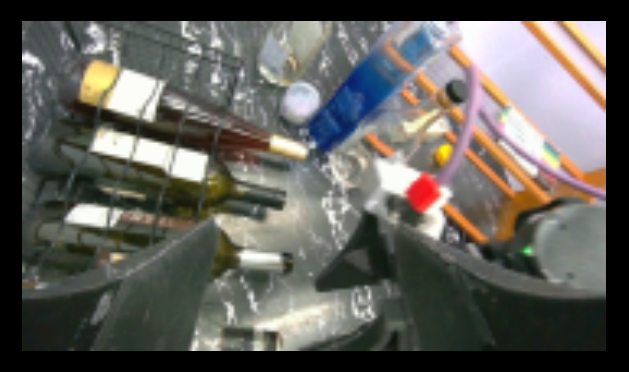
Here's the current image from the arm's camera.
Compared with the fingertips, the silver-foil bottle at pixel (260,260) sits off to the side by 2.3 inches left.
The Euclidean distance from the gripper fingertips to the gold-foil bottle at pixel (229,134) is 12.1 inches.
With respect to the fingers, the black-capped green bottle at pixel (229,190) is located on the left.
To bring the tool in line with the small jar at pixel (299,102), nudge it left.
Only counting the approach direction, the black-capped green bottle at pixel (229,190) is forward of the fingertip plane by 6.6 inches.
